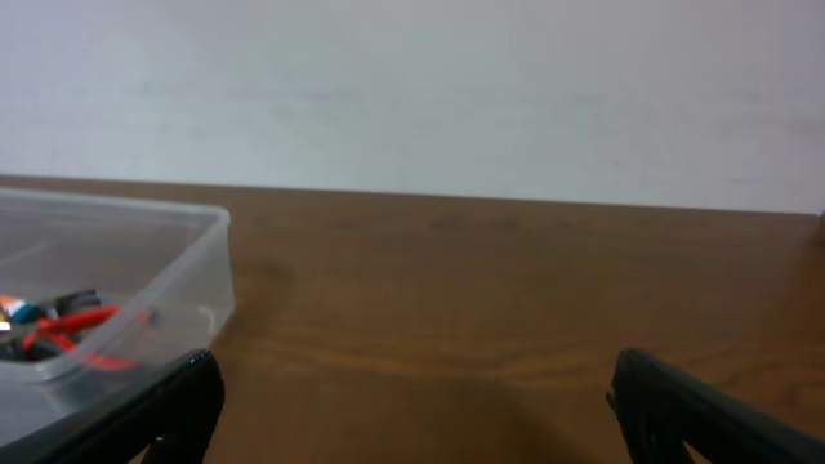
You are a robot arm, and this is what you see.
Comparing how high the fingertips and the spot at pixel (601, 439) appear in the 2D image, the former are higher.
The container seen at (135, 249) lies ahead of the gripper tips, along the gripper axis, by 26.2 cm.
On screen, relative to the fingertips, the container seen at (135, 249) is higher.
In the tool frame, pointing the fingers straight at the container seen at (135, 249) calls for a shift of 24.9 cm left and 10.1 cm down.
